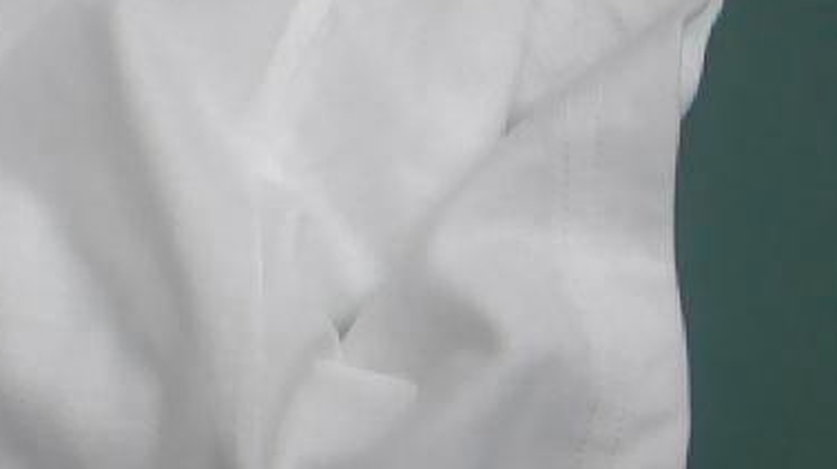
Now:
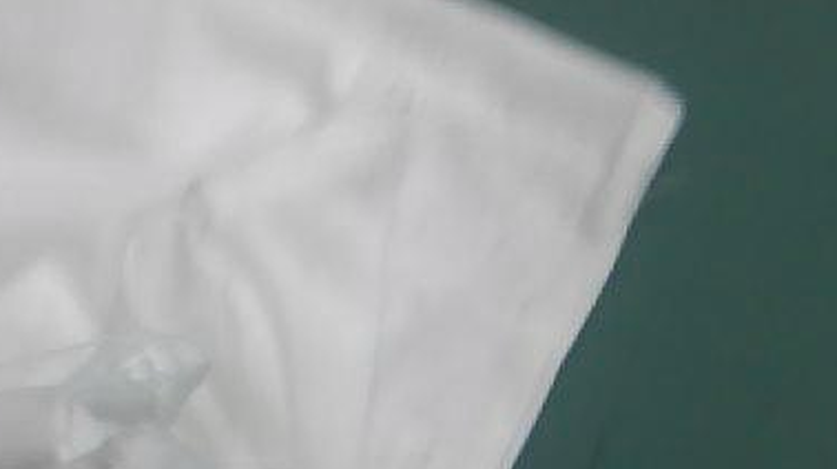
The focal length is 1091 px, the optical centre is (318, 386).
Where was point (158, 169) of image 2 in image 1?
out of view
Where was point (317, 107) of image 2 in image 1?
out of view
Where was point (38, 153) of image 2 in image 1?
out of view
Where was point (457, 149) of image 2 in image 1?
out of view
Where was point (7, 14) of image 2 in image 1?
out of view
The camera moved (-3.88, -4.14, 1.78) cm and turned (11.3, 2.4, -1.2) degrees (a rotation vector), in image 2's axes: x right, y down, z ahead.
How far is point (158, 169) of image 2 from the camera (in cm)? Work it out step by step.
In image 1: out of view, so can't triangulate
Depth by eye ≈ 20.5 cm
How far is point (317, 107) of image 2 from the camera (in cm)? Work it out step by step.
In image 1: out of view, so can't triangulate
Depth by eye ≈ 21.0 cm
